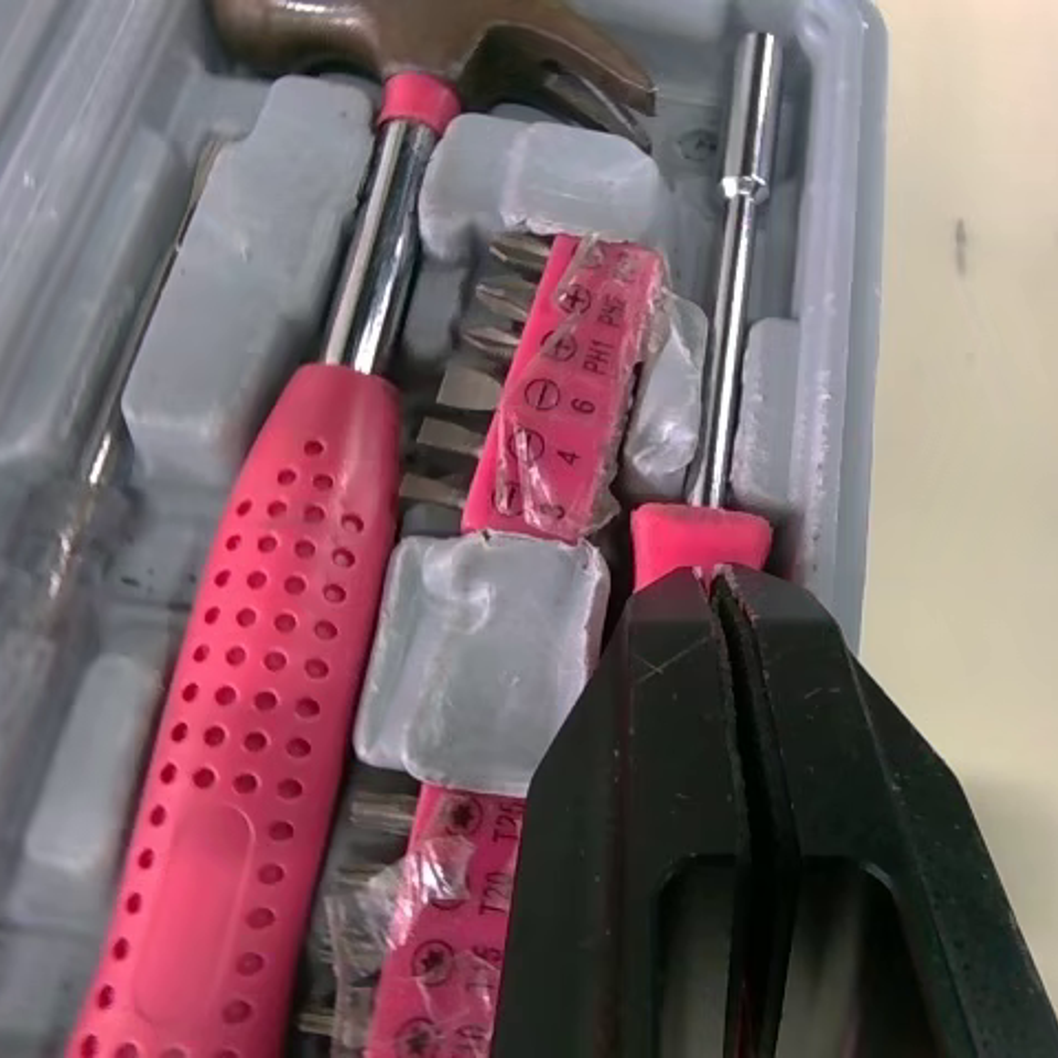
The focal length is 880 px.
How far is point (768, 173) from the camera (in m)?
0.142
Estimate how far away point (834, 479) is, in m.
0.118
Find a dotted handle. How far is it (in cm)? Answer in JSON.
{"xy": [195, 975], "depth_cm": 9.3}
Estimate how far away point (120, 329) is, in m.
0.121
